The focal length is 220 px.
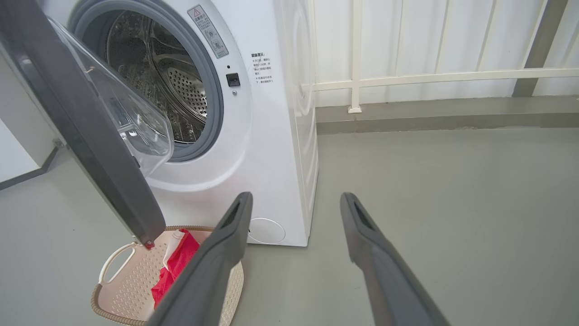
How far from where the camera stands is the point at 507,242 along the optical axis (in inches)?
21.92

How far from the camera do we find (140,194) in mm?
254

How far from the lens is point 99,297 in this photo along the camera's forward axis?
1.476ft

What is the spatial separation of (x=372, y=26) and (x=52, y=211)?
177.3 centimetres

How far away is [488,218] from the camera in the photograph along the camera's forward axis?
0.629 m

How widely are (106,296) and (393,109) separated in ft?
4.513

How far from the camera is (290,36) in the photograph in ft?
1.303

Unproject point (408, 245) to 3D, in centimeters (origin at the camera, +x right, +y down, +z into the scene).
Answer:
(32.8, 17.3, 60.1)

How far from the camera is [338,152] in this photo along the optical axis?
3.468 ft

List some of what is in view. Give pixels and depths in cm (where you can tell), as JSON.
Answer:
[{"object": "clothes", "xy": [178, 262]}, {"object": "basket", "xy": [122, 290], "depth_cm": 50.8}, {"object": "door", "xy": [90, 135], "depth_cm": 19.5}, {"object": "machine", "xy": [271, 158], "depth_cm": 45.9}, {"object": "white railing", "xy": [407, 77], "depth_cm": 112.0}]

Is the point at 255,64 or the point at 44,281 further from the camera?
the point at 44,281

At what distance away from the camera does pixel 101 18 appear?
1.294 feet

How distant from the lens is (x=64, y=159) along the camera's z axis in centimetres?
153.5

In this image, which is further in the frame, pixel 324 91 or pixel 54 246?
pixel 324 91

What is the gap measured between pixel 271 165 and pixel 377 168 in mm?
592

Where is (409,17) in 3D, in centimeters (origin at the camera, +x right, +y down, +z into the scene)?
(56.6, -76.5, 100.2)

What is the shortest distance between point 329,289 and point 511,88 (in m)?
1.506

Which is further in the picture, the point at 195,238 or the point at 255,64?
the point at 195,238
